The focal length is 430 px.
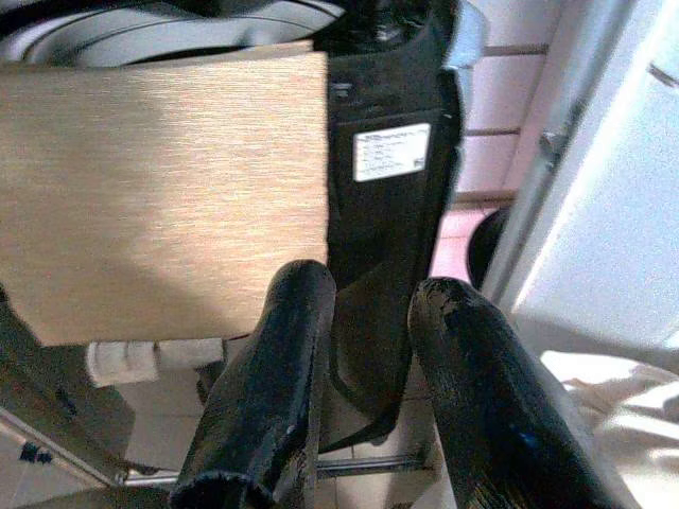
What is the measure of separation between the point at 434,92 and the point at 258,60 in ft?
0.471

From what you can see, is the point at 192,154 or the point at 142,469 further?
the point at 142,469

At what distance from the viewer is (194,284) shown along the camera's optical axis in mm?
428

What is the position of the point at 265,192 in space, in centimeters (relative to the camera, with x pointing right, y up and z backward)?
(-6.4, 5.0, -37.1)

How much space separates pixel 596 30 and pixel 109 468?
88.3cm

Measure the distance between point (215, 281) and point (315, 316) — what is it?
14.54 inches

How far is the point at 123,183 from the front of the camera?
1.138ft

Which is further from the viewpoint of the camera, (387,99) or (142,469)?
(142,469)

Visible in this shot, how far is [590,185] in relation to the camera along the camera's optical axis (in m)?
0.315

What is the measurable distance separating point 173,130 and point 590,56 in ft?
0.991

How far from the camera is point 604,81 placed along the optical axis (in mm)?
277

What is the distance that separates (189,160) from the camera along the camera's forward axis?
1.123ft

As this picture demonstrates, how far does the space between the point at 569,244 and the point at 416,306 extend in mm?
304

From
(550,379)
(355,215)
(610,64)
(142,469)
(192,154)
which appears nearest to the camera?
(550,379)

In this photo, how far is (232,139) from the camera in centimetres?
33.7

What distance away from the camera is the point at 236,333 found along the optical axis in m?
0.483

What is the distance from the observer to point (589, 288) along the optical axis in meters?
0.330

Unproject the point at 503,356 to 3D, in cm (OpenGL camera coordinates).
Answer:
(2.5, -1.6, -6.7)

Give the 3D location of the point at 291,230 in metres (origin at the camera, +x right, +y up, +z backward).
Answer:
(-0.046, 0.019, -0.401)

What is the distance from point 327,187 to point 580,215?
205 millimetres

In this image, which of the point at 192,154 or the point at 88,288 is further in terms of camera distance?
the point at 88,288

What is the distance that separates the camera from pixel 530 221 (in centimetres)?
38.9

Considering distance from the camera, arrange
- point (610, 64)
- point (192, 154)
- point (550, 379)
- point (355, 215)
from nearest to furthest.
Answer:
point (550, 379) < point (610, 64) < point (192, 154) < point (355, 215)
